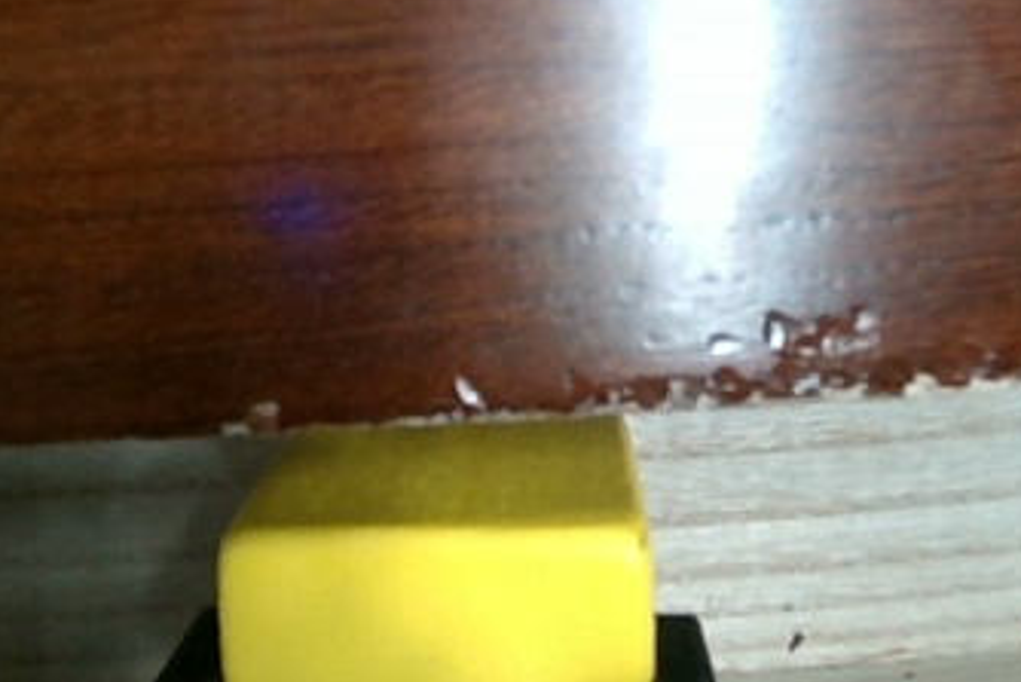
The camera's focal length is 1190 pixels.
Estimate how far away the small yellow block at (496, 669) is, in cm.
13.6
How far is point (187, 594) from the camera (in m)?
0.205
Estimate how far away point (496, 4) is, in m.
0.119
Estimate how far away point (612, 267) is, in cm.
12.2
